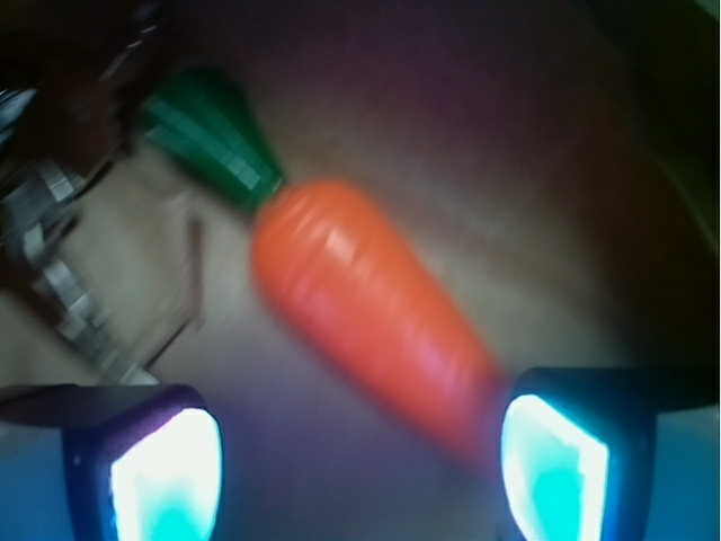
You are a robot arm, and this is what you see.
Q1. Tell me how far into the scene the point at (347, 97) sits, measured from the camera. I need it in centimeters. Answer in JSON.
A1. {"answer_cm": 8.4}

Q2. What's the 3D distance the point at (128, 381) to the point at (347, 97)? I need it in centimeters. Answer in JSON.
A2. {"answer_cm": 8.2}

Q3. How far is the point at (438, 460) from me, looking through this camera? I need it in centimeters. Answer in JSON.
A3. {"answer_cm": 8.9}

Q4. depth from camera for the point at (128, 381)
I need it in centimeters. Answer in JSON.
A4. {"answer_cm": 8.2}

